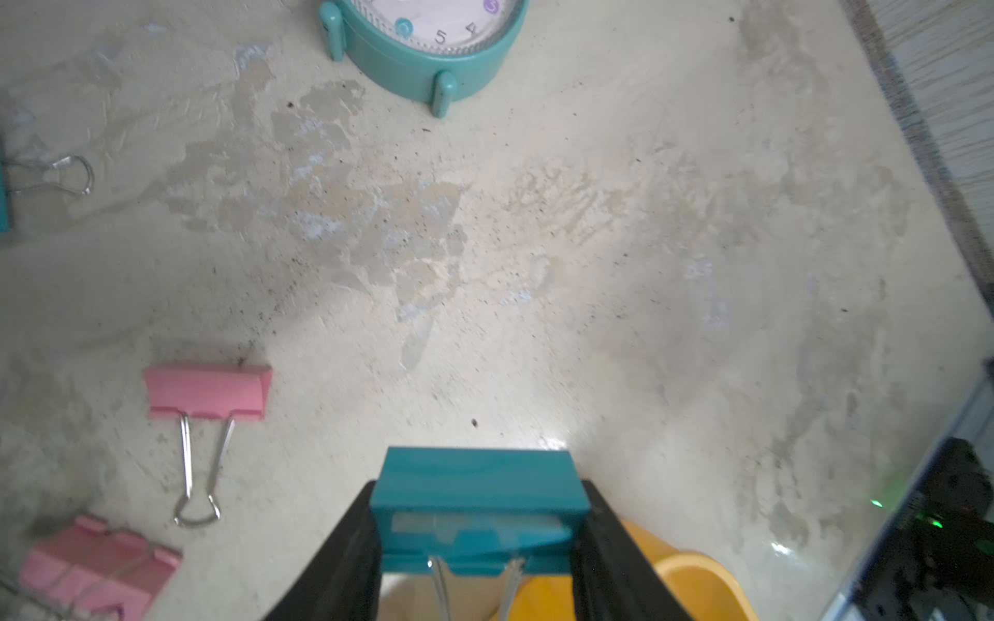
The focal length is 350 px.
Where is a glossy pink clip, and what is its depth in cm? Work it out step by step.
Location: (191, 391)
Edge pixels: (208, 365), (208, 523)
Size in the image = 523 - 365 = 158 px
Physical size ≈ 8.0 cm
Distance from the camera = focal length × physical size / size in the image = 350 × 8.0 / 158 = 17.7 cm
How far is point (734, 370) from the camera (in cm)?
28.0
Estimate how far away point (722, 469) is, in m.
0.27
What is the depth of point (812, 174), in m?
0.32
